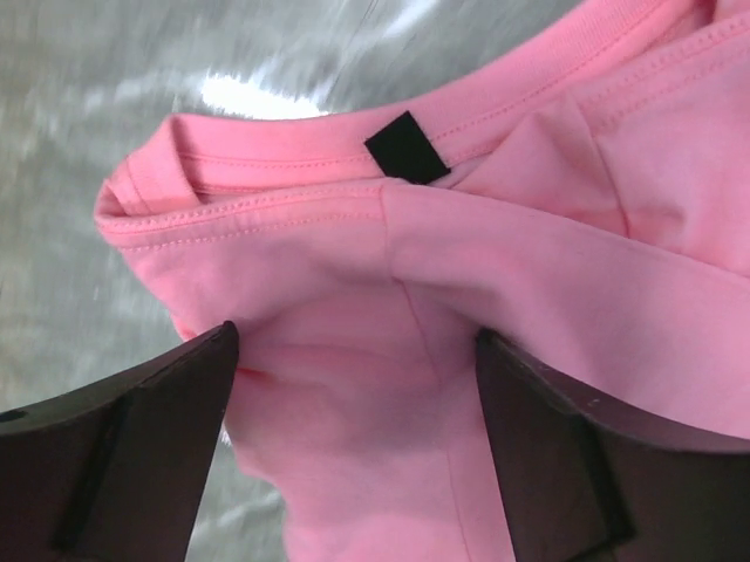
**How wide does the small black tag measure? Give it in mm. Roughly is fine. Reply in plain English.**
15 mm

**What distance separates the small black tag from the camera? Give it in mm. Roughly is fine. Reply in plain English.**
About 131 mm from the camera.

**Can you tell how far the pink cloth is from the camera? Give it in mm. Roughly is fine. Reply in plain English.**
It's about 130 mm away.

